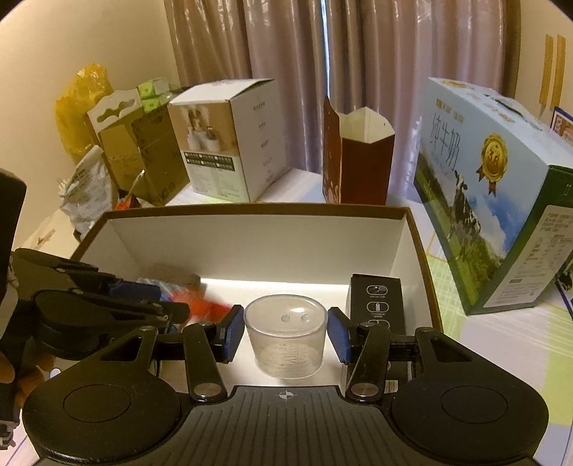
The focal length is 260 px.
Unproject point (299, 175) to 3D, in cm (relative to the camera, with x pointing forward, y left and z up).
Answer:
(48.5, -2.5, 13.6)

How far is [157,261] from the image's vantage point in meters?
0.320

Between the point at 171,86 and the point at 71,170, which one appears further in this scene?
the point at 71,170

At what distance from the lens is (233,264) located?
0.301 meters

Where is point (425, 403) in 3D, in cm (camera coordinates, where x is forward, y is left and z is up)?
(4.8, -3.2, -3.6)

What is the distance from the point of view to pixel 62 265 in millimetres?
151

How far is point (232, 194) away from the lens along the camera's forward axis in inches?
17.00

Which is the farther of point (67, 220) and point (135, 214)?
point (67, 220)

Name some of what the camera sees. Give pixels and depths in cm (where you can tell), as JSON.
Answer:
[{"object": "white-lined box", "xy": [417, 247], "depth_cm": 19.4}, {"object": "upside-down clear cup", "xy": [285, 340]}]

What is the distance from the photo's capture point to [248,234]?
26.6cm

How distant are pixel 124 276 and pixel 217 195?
21.7cm

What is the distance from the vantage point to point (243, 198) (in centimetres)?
42.6

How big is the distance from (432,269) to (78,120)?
1489mm

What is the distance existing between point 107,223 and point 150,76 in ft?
5.365

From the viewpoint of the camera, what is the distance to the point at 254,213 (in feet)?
0.812

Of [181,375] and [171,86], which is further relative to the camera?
[171,86]

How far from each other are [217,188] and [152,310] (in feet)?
1.051

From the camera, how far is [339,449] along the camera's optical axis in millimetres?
39
